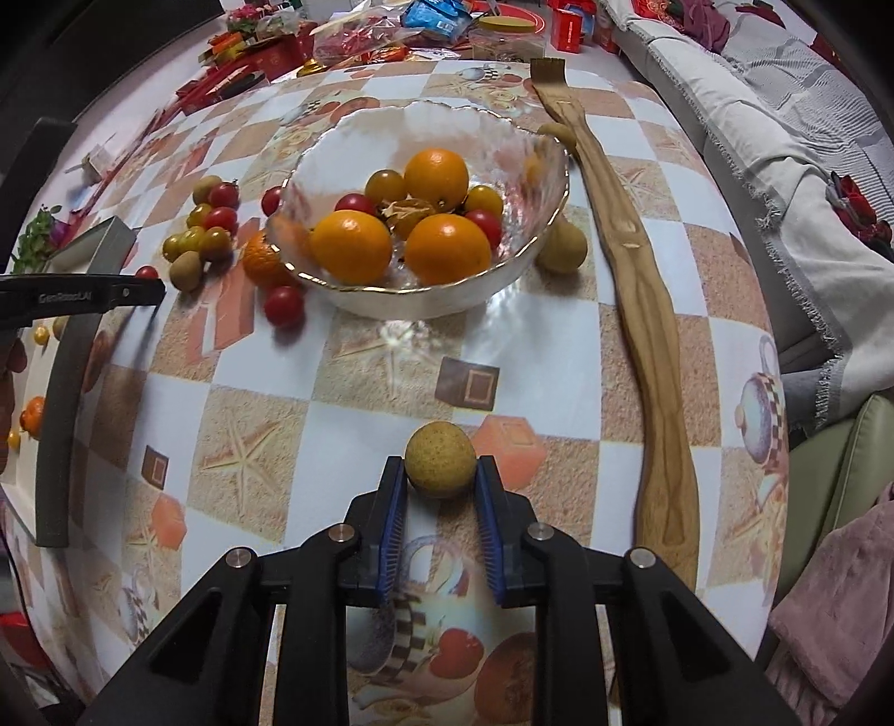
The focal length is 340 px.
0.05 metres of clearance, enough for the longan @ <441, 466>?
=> yes
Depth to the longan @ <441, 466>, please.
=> roughly 11.0 centimetres
